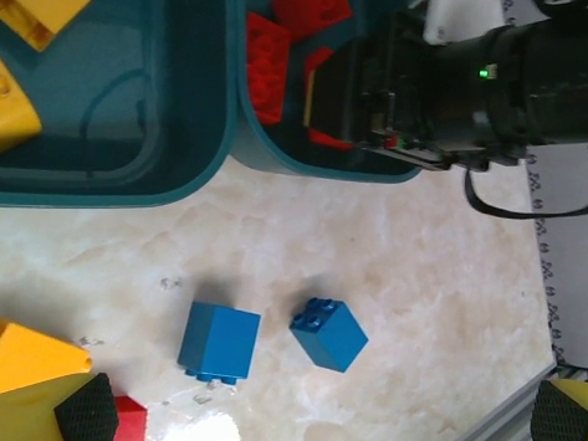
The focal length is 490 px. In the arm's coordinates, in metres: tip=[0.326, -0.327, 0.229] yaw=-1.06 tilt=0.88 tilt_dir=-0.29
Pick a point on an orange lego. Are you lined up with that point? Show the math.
Orange lego: at (18, 358)
Where the gripper would land if lowered straight down: (56, 320)
Offset right in the picture ≈ -0.021 m
Offset up in the picture ≈ -0.013 m
Picture right, in the arm's axes = (cos(yaw), sin(yaw)) = (cos(-1.06), sin(-1.06)) = (0.489, -0.872)
Picture up, in the arm's axes = (-sin(yaw), cos(yaw)) = (0.872, 0.489)
Move = offset right × picture right + offset up × picture up = -0.021 × (0.489, -0.872) + (-0.013) × (0.872, 0.489) = (-0.022, 0.012) m
Goal = tip + move = (0.326, -0.327) + (-0.022, 0.012) = (0.304, -0.315) m
Distance to move = √((-0.022)² + 0.012²) = 0.025 m
Lined up (within 0.02 m)? 0.025 ≥ 0.02, so no
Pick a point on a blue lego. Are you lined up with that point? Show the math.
Blue lego: at (326, 329)
Where the gripper would land if lowered straight down: (56, 320)
Offset right in the picture ≈ 0.156 m
Offset up in the picture ≈ -0.012 m
Picture right, in the arm's axes = (cos(yaw), sin(yaw)) = (cos(-1.06), sin(-1.06)) = (0.489, -0.872)
Picture up, in the arm's axes = (-sin(yaw), cos(yaw)) = (0.872, 0.489)
Move = offset right × picture right + offset up × picture up = 0.156 × (0.489, -0.872) + (-0.012) × (0.872, 0.489) = (0.066, -0.142) m
Goal = tip + move = (0.326, -0.327) + (0.066, -0.142) = (0.392, -0.469) m
Distance to move = √(0.066² + (-0.142)²) = 0.157 m
Lined up (within 0.02 m)? 0.157 ≥ 0.02, so no
